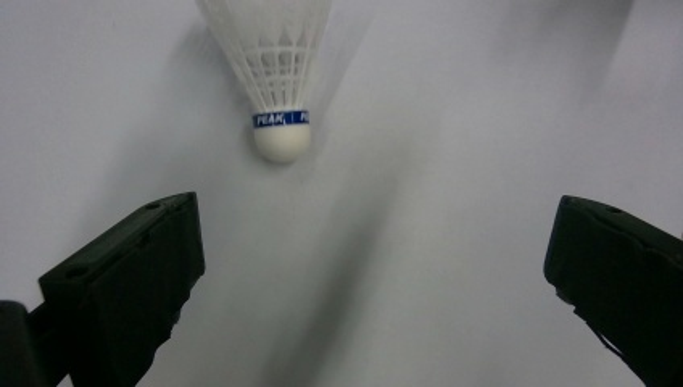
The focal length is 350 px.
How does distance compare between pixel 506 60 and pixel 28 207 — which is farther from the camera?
pixel 506 60

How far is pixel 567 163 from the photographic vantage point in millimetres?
191

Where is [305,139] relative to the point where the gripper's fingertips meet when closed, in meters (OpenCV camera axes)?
(-0.026, -0.033, 0.048)

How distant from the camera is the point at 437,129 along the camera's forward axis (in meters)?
0.187

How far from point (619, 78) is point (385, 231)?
163 millimetres

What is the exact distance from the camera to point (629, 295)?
68 millimetres

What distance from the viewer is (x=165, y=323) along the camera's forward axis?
75 mm

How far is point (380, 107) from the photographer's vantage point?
0.185 metres

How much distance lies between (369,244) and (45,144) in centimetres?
16.4

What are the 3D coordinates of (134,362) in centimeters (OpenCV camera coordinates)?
(-3.9, 3.2, 6.6)

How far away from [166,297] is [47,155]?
144 millimetres

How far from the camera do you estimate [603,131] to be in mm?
195

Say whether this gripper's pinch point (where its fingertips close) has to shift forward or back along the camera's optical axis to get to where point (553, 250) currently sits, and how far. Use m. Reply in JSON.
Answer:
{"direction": "back", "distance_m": 0.027}

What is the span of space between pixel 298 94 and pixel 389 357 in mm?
133

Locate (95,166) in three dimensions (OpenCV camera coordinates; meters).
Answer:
(-0.119, -0.013, 0.168)

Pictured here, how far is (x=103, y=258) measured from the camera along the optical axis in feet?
0.198

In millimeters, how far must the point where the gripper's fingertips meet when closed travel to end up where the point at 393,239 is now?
69

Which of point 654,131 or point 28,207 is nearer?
point 28,207

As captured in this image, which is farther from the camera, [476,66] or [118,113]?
[476,66]

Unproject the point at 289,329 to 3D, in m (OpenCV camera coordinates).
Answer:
(-0.025, 0.066, 0.168)

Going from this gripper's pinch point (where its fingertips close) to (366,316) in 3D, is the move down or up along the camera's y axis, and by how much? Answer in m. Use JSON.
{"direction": "down", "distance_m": 0.053}

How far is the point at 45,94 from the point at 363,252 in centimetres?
17.4

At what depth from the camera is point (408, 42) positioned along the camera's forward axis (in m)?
0.191

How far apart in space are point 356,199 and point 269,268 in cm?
5.5

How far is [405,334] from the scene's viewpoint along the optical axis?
17.3 cm
